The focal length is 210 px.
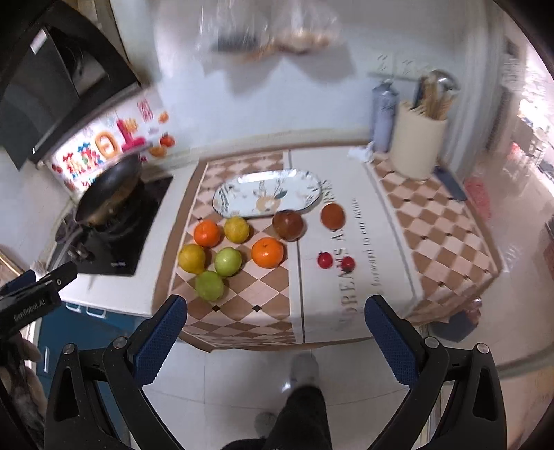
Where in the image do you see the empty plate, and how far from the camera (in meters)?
[242,194], 0.557 meters

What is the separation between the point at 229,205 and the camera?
1.772 ft

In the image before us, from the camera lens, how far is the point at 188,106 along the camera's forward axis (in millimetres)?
553

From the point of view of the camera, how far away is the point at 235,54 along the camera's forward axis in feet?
1.272

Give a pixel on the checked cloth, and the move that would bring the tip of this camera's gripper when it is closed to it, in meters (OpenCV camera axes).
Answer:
(433, 222), offset (0.391, -0.069, 0.298)

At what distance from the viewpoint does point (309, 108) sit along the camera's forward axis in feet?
1.917

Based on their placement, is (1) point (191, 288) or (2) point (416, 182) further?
(2) point (416, 182)

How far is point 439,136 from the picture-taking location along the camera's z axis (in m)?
0.388

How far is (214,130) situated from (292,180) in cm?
33.5

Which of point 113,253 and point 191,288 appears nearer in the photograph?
point 191,288

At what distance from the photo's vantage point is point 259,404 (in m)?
0.830

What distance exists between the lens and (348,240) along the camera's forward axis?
43.8 centimetres

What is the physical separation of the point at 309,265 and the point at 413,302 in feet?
0.769

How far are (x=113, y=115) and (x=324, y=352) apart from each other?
1.397 m

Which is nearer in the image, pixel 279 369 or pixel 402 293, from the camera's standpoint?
pixel 402 293

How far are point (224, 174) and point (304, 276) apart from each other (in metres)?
0.415

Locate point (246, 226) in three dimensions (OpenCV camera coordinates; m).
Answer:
(-0.062, -0.018, 0.453)

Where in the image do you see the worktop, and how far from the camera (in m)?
[145,284], 0.443 m

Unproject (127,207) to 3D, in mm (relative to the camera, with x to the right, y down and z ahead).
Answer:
(-436, -83, 518)

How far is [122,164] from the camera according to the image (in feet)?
1.914
